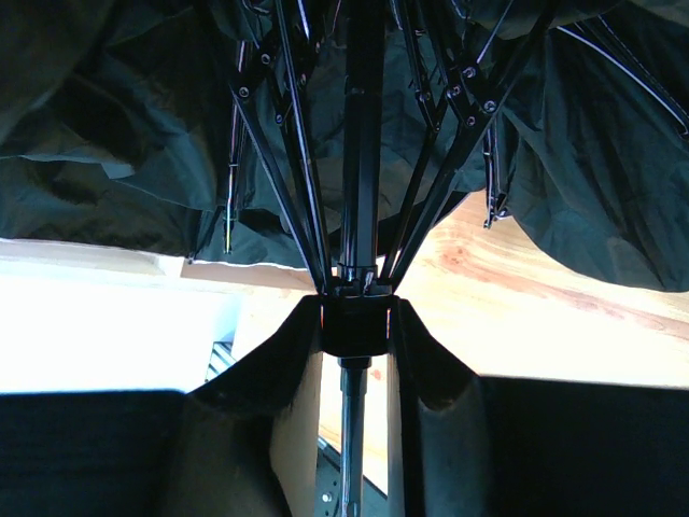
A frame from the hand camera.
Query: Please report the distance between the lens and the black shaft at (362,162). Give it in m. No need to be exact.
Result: About 0.12 m.
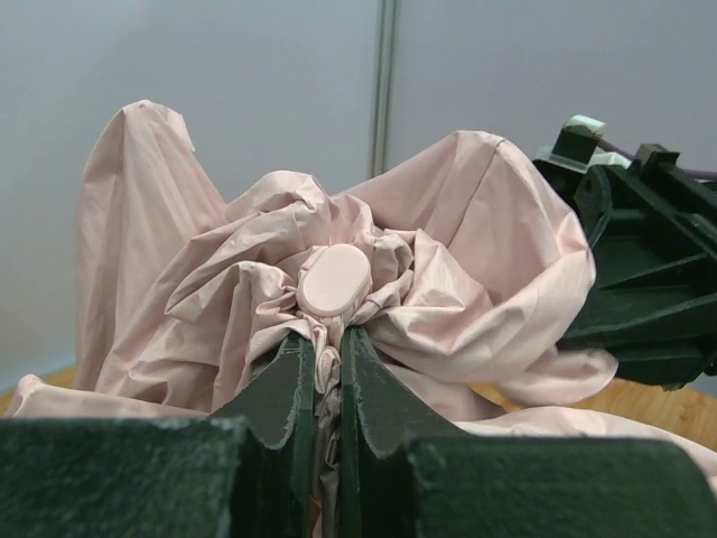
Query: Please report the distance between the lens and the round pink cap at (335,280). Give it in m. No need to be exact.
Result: About 0.13 m.
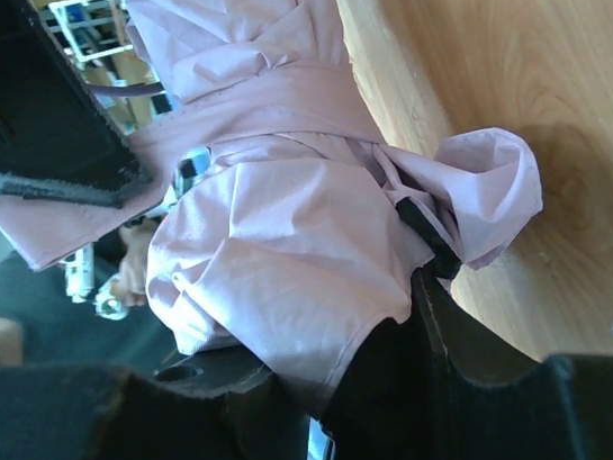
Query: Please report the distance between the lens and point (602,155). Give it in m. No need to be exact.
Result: About 0.11 m.
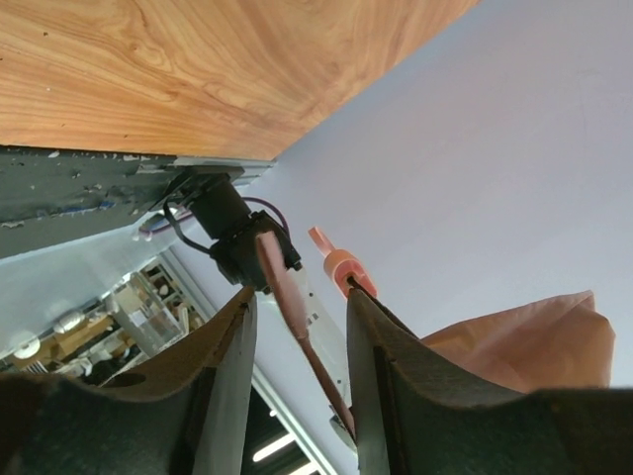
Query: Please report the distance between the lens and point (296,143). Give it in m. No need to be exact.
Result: About 0.82 m.
